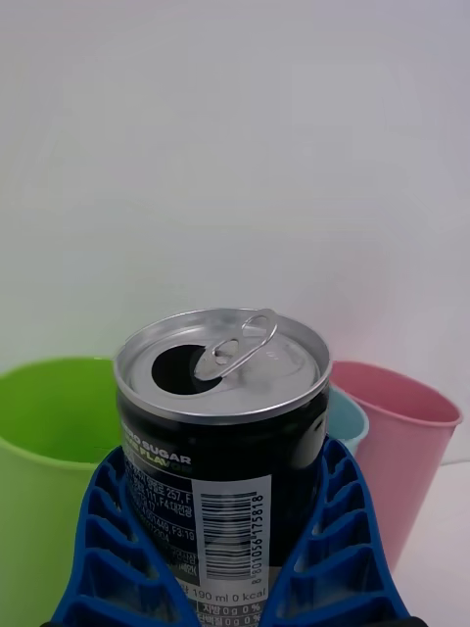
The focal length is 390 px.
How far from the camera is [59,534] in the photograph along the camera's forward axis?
0.232 m

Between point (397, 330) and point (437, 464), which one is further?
point (397, 330)

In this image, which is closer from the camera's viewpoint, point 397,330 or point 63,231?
point 63,231

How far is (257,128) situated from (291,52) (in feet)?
0.277

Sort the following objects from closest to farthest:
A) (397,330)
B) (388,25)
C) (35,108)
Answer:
(35,108) → (388,25) → (397,330)

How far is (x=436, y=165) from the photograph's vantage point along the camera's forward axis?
507mm

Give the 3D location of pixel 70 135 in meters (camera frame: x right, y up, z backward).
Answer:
(-0.146, 0.161, -0.341)

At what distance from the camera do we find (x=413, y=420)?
0.395 m

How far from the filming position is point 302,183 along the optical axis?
443mm

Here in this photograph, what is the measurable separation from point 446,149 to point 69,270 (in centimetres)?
49.3

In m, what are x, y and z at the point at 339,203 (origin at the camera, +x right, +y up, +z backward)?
(0.129, 0.137, -0.469)

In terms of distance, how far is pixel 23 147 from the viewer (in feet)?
1.084

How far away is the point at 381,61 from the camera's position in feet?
1.439

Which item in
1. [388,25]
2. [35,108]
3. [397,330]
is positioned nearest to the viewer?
[35,108]

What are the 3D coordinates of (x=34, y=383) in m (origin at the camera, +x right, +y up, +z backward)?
(-0.173, -0.059, -0.333)

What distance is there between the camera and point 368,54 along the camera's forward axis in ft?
1.412

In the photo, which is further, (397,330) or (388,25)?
(397,330)

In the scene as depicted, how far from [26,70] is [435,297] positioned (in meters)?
0.575

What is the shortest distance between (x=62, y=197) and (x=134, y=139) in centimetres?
8.7

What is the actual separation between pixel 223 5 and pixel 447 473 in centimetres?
84.4

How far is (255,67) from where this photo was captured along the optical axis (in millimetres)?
388

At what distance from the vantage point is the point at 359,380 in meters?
0.530

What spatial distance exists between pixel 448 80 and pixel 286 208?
0.891 ft
